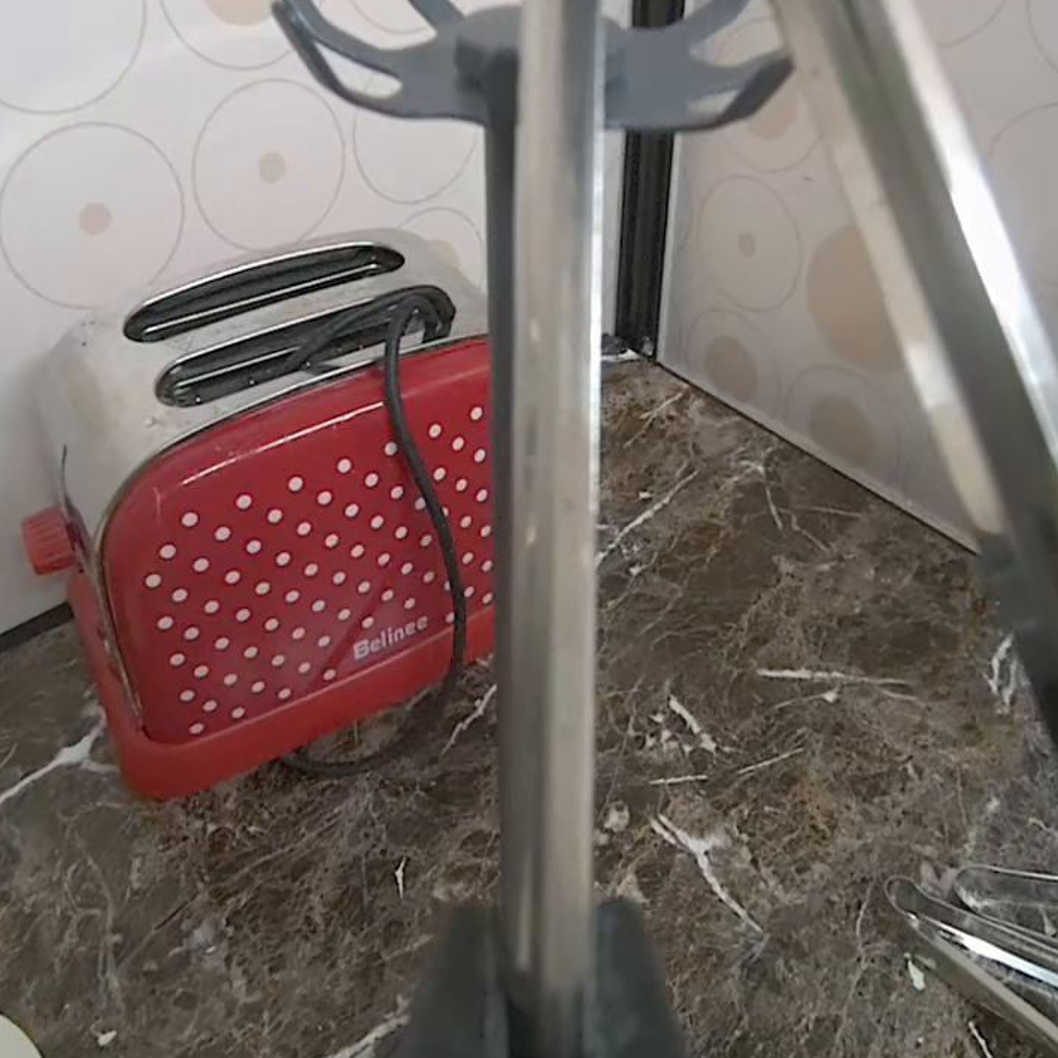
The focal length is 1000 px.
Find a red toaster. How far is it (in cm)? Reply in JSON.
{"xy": [233, 534], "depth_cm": 45.0}
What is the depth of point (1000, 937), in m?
0.458
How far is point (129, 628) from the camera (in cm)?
45.2
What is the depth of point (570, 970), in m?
0.081
